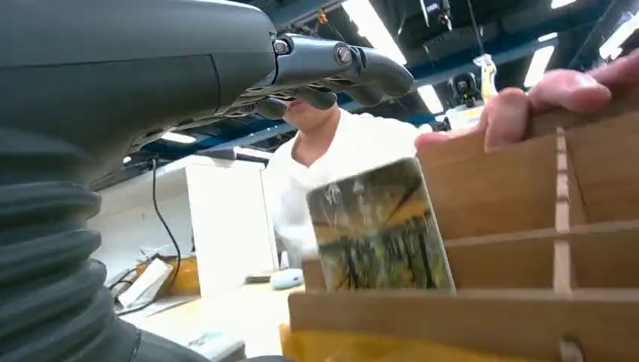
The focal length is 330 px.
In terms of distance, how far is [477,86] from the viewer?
1960 millimetres

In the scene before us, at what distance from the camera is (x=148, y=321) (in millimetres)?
435
